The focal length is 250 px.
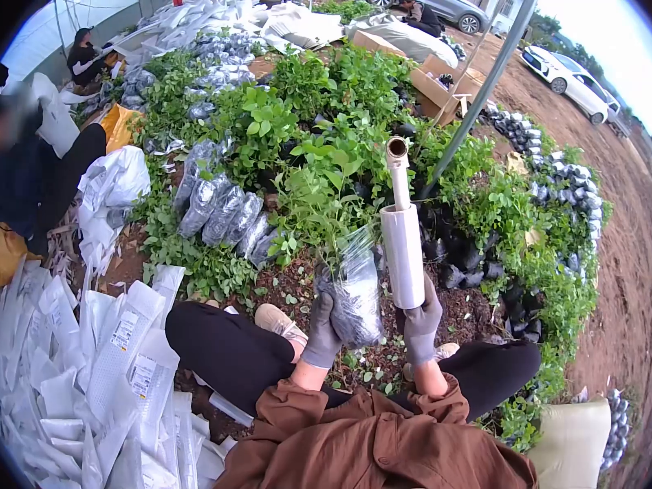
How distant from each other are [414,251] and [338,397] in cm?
33.6

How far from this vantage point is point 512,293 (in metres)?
0.934

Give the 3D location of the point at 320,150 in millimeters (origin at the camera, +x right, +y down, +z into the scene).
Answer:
(-15, -245, 620)

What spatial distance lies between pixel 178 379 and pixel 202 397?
0.100 metres

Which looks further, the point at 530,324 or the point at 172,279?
the point at 530,324

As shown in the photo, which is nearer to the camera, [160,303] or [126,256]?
[160,303]

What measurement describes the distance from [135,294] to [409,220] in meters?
0.784

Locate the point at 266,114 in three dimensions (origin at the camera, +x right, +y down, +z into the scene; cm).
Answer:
(-16.7, -36.3, 62.0)

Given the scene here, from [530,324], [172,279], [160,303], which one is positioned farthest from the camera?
[530,324]

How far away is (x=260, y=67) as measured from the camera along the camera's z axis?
4.426 ft

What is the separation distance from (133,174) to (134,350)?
691 mm

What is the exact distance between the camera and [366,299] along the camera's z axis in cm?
36.7

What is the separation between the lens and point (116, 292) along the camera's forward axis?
69.0 cm

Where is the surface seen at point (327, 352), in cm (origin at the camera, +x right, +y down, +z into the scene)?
(0.2, 18.0, 39.1)

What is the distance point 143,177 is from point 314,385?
1.043 meters

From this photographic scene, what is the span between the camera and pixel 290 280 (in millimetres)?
816

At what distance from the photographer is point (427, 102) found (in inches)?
57.58

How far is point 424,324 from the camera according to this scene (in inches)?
13.96

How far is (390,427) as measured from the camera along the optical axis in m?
0.249

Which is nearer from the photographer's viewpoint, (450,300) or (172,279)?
(172,279)

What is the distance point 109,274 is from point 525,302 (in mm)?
1815

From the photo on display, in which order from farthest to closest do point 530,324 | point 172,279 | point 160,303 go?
1. point 530,324
2. point 172,279
3. point 160,303

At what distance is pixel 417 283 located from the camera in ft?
1.161
